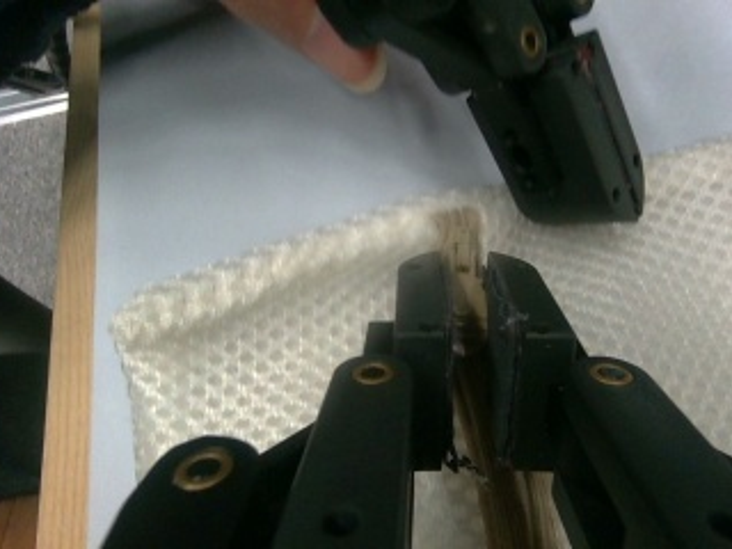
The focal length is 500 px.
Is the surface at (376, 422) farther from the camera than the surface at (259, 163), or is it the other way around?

the surface at (259, 163)

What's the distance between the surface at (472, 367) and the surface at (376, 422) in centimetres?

3.6 cm

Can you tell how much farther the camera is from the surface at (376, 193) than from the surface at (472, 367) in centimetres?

4.9 cm

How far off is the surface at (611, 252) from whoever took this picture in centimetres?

11.8 cm

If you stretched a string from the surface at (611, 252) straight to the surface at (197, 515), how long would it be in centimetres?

10.7 cm

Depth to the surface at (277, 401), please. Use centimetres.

11.6 cm

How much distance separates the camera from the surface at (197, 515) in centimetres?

5.3 cm

